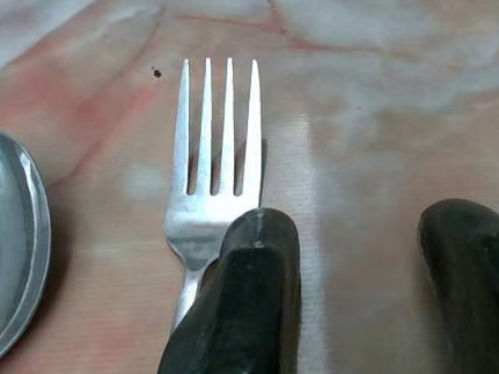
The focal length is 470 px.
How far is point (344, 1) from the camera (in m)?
0.16
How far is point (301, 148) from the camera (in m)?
0.12
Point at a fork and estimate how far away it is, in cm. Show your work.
Pixel: (199, 214)
Edges: (171, 190), (259, 200)
Size in pixels = √((259 - 171)² + (200 - 190)²) = 89 px
Real size ≈ 2.3 cm
Depth = focal length · real size / size in pixels = 470 · 2.3 / 89 = 12.1 cm
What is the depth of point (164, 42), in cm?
15.2
